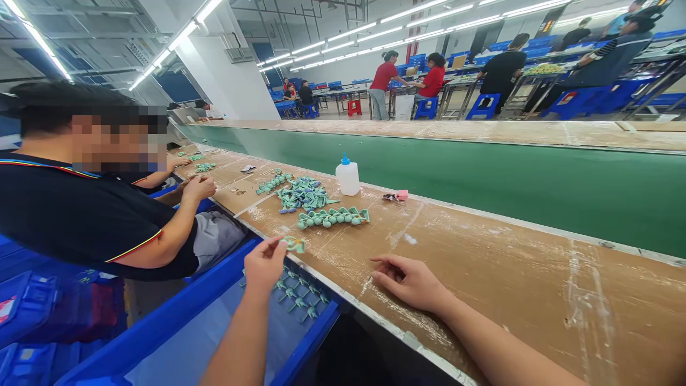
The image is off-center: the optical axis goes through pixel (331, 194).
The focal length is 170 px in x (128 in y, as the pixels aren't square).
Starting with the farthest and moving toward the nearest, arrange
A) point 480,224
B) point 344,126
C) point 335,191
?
point 344,126 > point 335,191 > point 480,224

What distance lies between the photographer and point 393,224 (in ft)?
1.568

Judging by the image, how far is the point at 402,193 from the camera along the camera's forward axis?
1.742 feet

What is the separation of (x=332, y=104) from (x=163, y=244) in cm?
635.7

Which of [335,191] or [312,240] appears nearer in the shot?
[312,240]

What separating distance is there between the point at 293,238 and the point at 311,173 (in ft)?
1.676

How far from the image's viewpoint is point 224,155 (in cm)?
136.0

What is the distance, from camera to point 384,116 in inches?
125.28

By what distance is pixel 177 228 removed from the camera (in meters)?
0.524

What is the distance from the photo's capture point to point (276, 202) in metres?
0.673

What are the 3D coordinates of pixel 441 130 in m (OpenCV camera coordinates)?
(0.661, -0.508, 1.007)

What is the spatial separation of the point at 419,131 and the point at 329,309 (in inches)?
48.79

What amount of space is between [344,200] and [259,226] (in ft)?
1.037

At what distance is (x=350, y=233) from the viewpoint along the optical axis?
1.577 feet

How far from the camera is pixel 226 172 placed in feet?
3.371

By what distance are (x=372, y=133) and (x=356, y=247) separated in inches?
40.83

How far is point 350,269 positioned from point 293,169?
0.685 metres

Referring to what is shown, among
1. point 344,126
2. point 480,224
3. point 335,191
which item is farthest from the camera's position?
point 344,126

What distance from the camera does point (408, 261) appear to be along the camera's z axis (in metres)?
0.310

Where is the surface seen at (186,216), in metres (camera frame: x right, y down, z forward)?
(-0.489, 0.099, 0.562)

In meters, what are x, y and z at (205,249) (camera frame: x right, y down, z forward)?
(-0.513, 0.294, 0.677)

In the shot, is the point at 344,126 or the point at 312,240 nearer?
the point at 312,240
